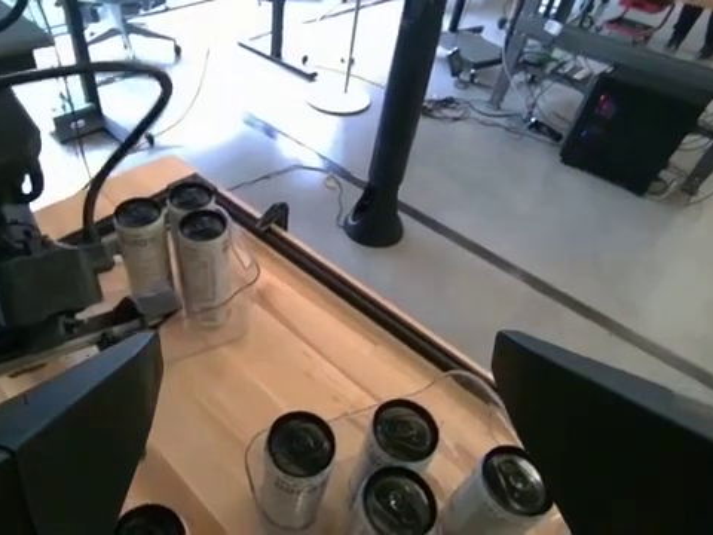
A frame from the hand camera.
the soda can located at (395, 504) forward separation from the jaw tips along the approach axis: 16.7cm
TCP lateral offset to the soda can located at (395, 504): 6.7cm right
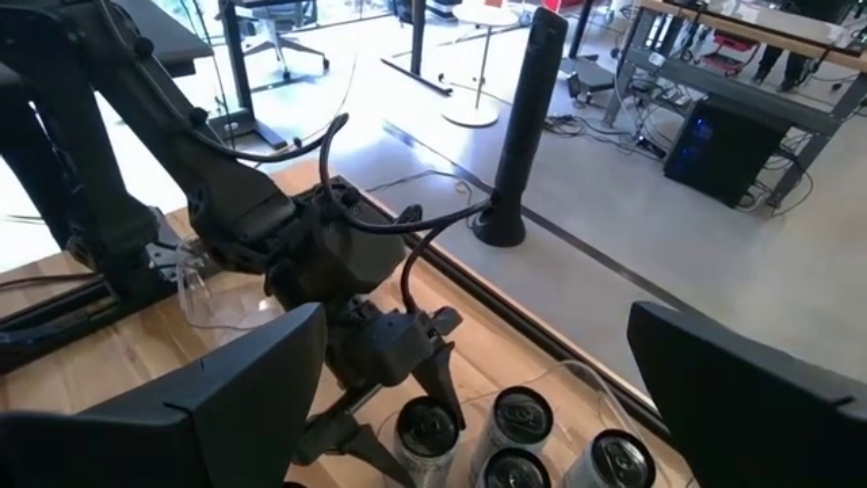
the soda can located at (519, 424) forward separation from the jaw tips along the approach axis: 20.5cm
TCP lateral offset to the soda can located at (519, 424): 5.7cm right
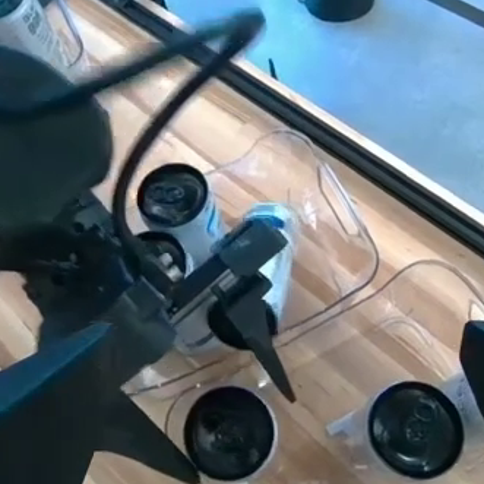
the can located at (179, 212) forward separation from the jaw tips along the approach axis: 23.7cm
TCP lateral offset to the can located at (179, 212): 6.3cm left
